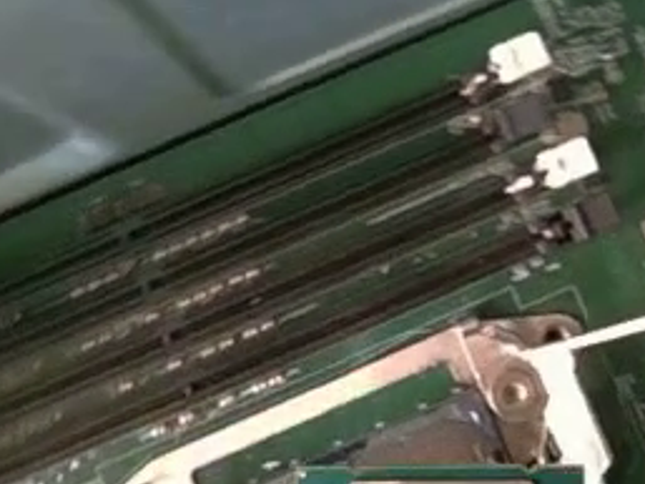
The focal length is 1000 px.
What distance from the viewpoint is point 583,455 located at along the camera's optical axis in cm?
17.4

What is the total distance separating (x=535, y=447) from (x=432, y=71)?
0.240ft

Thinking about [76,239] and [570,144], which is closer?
[570,144]

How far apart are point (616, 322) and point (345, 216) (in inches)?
2.17

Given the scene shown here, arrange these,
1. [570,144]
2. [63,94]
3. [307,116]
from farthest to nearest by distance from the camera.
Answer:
[307,116]
[570,144]
[63,94]

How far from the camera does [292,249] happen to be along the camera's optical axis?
189mm

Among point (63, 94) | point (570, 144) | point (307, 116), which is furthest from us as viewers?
point (307, 116)

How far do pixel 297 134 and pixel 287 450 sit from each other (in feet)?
0.196

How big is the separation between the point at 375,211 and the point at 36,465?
0.262 feet

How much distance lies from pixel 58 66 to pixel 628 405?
0.391ft

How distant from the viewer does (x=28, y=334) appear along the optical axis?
0.193 m

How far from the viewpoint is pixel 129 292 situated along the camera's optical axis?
191mm

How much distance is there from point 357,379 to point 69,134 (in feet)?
0.225

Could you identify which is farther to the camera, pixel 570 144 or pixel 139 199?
pixel 139 199

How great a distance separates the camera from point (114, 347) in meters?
0.191

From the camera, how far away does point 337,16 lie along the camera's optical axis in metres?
0.163

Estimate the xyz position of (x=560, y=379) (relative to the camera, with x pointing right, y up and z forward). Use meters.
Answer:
(0.042, -0.024, 0.171)

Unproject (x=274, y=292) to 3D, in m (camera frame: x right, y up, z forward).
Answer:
(-0.009, -0.009, 0.189)

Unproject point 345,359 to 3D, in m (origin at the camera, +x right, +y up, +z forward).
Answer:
(0.004, -0.022, 0.188)

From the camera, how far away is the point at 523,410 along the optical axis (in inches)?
7.06

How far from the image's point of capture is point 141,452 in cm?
19.1

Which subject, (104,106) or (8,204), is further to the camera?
(8,204)

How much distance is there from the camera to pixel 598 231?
0.555 feet
